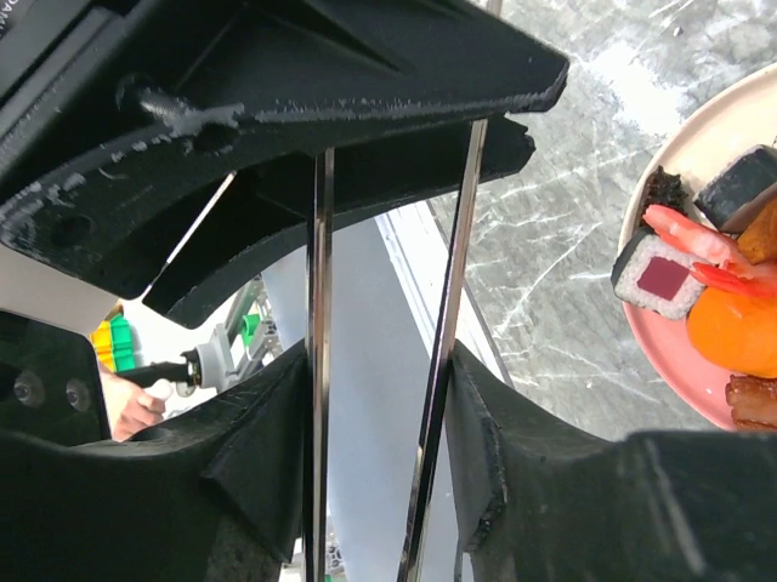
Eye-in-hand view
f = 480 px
Q1. Let me know the depth of the pink plate at (737, 121). (in meters) Number only.
A1. 0.264

Q2. Let me know the depth of the orange round. (in meters) Number only.
A2. 0.243

Q3. Let me know the depth of the food at (651, 278). (in meters) Number only.
A3. 0.266

Q4. Is the pink plate at (737, 121) left or right of the robot hand?
A4. right

Q5. Which direction and how far sideways to align the fingertips with the food at (651, 278) in meters? Number only. Positive means right.
A5. 0.147

